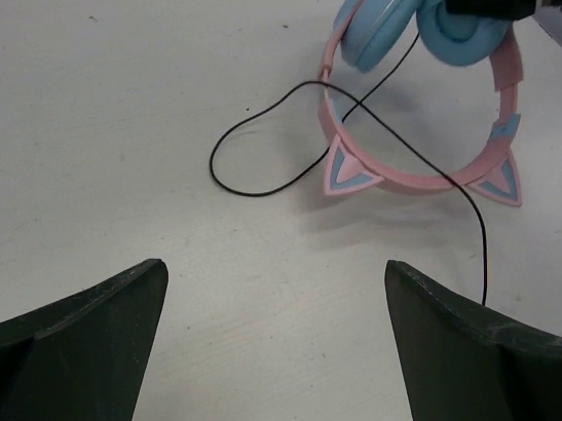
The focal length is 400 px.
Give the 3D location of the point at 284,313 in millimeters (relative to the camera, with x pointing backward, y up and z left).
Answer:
(-307, -79, -2)

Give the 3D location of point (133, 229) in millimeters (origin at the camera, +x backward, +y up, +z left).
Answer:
(-319, -15, 116)

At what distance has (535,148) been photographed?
45.3 cm

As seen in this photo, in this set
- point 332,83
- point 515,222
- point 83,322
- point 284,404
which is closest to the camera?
point 83,322

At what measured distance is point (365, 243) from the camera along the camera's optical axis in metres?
0.351

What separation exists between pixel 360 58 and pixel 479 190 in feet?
0.497

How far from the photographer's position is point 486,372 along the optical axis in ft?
0.235

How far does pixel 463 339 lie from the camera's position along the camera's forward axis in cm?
8.1

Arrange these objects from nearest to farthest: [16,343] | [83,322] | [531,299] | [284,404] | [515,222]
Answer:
[16,343] → [83,322] → [284,404] → [531,299] → [515,222]

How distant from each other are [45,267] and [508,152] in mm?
377

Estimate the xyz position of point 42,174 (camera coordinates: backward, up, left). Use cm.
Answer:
(-32.8, 2.9, 19.3)

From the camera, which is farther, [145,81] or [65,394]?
[145,81]

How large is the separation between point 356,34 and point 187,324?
0.865 ft

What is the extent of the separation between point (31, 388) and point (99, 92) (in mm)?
357

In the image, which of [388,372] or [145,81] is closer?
[388,372]

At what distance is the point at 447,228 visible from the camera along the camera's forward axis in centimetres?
37.5

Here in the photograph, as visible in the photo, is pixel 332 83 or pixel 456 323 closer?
pixel 456 323

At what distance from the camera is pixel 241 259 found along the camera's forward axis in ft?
1.061

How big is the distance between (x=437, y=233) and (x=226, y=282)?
0.199 m

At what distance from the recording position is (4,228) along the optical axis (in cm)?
30.1

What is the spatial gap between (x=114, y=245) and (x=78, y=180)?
0.067 metres

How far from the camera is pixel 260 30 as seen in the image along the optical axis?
464 mm

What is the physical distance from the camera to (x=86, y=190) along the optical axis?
1.077 ft
